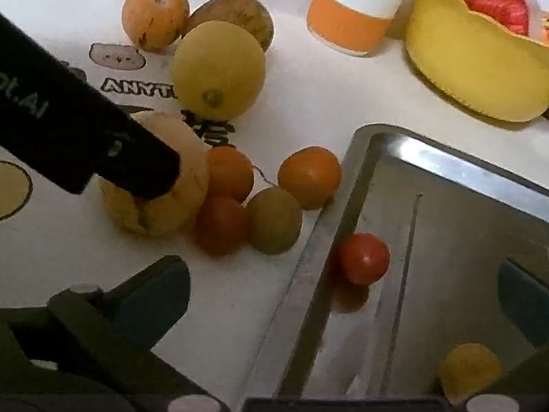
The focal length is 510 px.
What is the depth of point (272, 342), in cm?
17.8
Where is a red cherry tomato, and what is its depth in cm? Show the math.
Location: (363, 254)
Edges: (352, 234), (375, 281)
Size in pixels = √((375 − 352)² + (281 − 234)²) = 52 px
Real size ≈ 2.5 cm
Distance from the camera = focal length × real size / size in pixels = 510 × 2.5 / 52 = 24.5 cm
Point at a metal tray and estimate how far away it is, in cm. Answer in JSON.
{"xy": [449, 215], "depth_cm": 31.8}
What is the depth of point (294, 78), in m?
0.39
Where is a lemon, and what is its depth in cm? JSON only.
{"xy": [219, 67], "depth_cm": 26.6}
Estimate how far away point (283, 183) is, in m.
0.26
